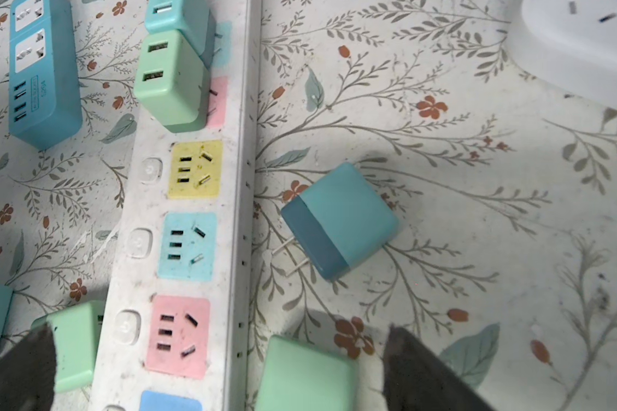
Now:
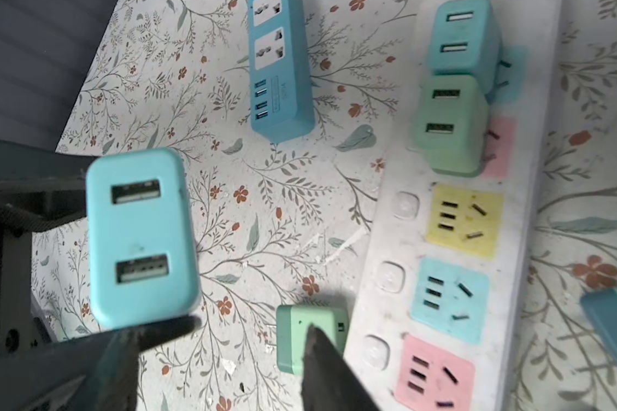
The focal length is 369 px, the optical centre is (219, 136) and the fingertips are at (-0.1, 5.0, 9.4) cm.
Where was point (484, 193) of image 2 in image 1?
[209, 142]
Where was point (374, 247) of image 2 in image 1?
[125, 219]
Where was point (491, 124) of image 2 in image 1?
[210, 84]
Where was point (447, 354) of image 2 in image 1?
[188, 300]
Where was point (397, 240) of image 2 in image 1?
[144, 205]
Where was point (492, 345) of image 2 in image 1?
[221, 275]
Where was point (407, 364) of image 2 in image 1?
[156, 326]
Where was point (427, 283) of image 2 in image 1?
[170, 237]
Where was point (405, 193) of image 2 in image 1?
[150, 158]
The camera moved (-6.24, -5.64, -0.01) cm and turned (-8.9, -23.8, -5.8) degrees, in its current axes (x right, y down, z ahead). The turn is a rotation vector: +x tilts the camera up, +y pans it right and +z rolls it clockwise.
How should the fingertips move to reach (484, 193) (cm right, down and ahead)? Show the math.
In image 1: (209, 142)
Lens distortion: small
Corrected for the turn = (209, 142) rotated by (8.9, 23.8, 5.8) degrees = (373, 89)
Disparity in x = 373 − 484 = -111 px
Pixels from centre = 373 − 219 = 154 px
Depth = (focal length × move right − pixels from centre × move ahead) ÷ disparity = (369 × (-6.24) − 154 × (-0.01)) ÷ (-111) = (-2302.56 − (-1.54)) ÷ (-111) = -2301.02 ÷ (-111) = 20.7 cm
Right of the camera ≈ 15.0 cm
Down from the camera ≈ 3.0 cm
From the fingertips = (right, down, depth) − fingertips = (15.0, 3.0, 20.7) − (-0.1, 5.0, 9.4) = (15.1, -2.0, 11.3) cm
Between the fingers? no
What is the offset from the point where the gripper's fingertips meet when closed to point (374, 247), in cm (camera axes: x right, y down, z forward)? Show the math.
In image 1: (125, 219)
Lens distortion: small
Corrected for the turn = (125, 219) rotated by (8.9, 23.8, 5.8) degrees = (276, 157)
Disparity in x = 276 − 374 = -98 px
Pixels from centre = 276 − 219 = 57 px
Depth = (focal length × move right − pixels from centre × move ahead) ÷ disparity = (369 × (-6.24) − 57 × (-0.01)) ÷ (-98) = (-2302.56 − (-0.57)) ÷ (-98) = -2301.99 ÷ (-98) = 23.5 cm
Right of the camera ≈ 9.9 cm
Down from the camera ≈ 6.6 cm
From the fingertips = (right, down, depth) − fingertips = (9.9, 6.6, 23.5) − (-0.1, 5.0, 9.4) = (10.0, 1.6, 14.1) cm
Between the fingers? no
